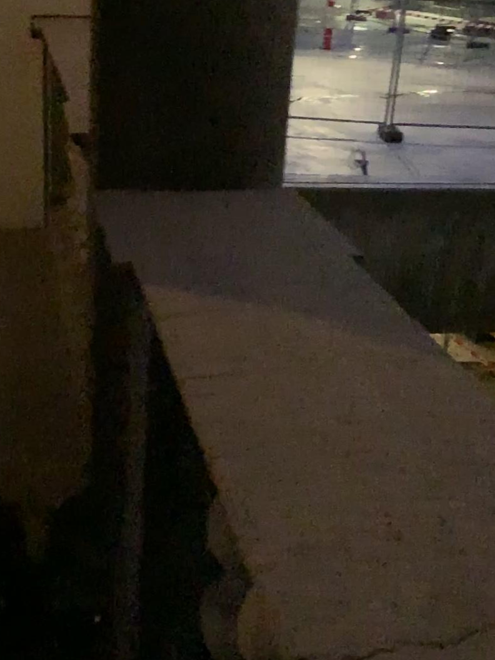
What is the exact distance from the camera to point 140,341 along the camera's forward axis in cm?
191

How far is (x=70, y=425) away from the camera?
9.84ft

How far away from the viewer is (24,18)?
14.2ft

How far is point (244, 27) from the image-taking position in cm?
183

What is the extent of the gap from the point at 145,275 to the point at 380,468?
0.55 metres

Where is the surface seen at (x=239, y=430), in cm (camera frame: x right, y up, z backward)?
(-1, -10, -100)

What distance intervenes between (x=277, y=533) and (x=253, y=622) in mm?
428

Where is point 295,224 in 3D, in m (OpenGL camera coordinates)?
(0.08, 0.18, -1.69)

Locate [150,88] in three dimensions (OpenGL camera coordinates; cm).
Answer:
(-18, 46, -185)

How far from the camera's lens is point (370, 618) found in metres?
0.75

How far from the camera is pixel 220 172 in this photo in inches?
75.5

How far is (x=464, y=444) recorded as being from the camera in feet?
3.29

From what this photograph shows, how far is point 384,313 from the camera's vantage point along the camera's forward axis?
4.37 feet

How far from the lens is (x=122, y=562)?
210cm
